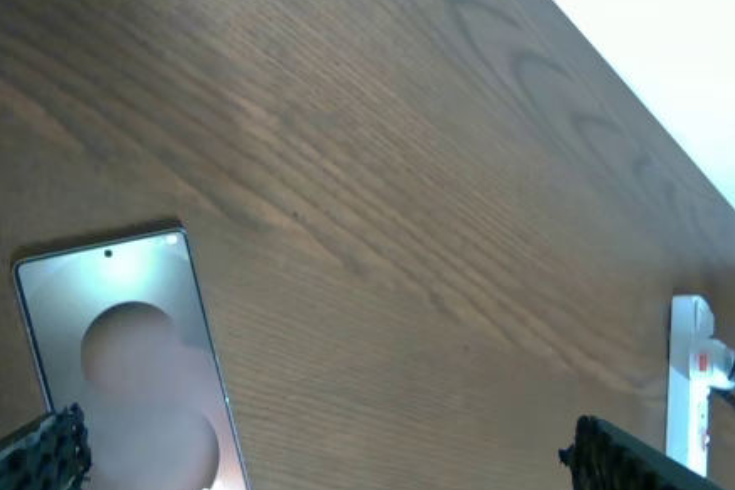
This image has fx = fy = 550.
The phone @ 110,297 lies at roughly 9.6 in from the camera.
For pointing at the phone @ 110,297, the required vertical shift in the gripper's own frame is down.
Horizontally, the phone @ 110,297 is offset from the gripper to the left.
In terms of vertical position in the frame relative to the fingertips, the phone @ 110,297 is further up.
